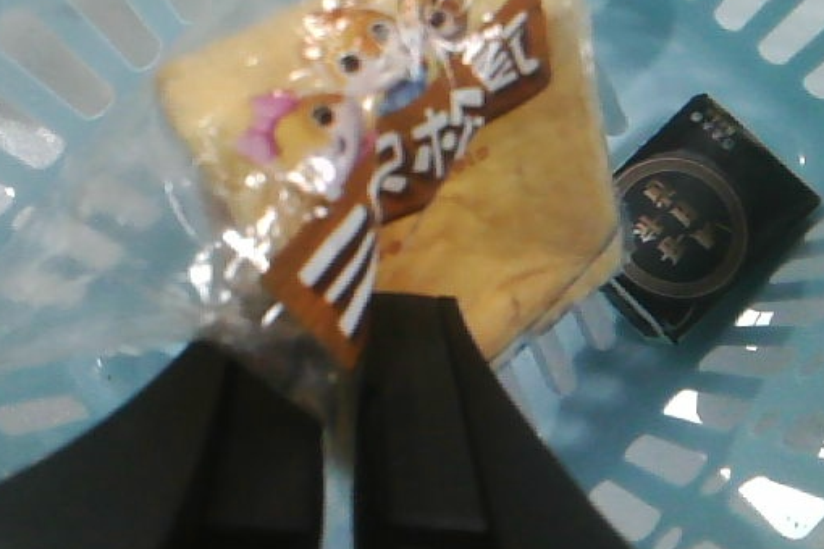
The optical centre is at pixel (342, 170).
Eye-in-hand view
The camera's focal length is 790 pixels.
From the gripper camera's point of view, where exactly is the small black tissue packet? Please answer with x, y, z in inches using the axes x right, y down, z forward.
(4.9, 0.4, 10.7)
